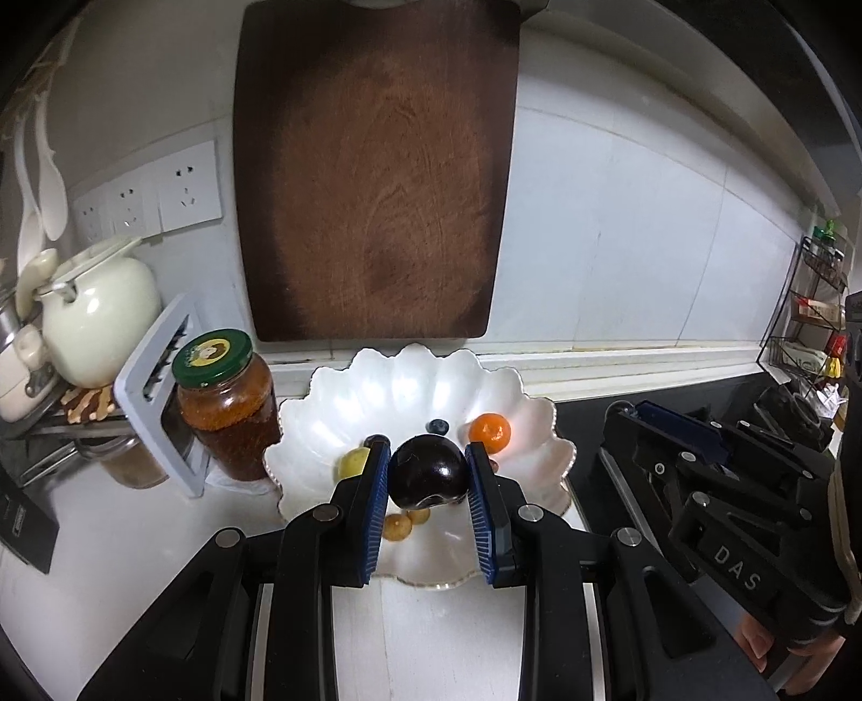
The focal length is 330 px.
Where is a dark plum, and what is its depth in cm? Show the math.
Pixel: (428, 471)
Edges: (419, 435), (434, 506)
Size in pixels = sqrt((434 - 419)**2 + (506 - 435)**2) = 73 px
Actual size ~ 2.5 cm
Depth = focal length * actual size / size in pixels = 330 * 2.5 / 73 = 11.3 cm
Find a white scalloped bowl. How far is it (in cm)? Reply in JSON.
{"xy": [500, 389], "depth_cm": 37.6}
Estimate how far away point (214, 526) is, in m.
0.256
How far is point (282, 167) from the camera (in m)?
0.243
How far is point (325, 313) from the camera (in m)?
0.338
